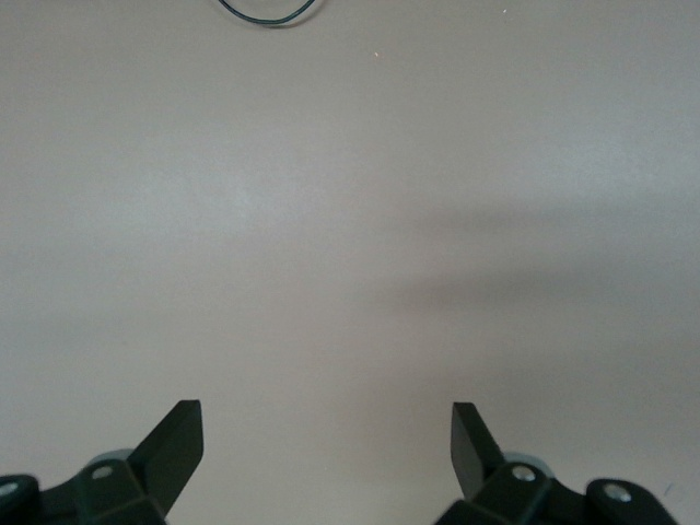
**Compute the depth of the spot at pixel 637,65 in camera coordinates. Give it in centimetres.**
Roughly 50.9 centimetres from the viewpoint.

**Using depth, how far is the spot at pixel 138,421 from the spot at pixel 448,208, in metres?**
They're about 0.535 metres apart.

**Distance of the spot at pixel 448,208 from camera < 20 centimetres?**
no

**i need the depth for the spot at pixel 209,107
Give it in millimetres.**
I'd say 542 millimetres.

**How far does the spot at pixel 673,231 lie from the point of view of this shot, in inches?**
I'd estimate 20.9 inches.

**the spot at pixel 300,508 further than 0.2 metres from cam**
yes

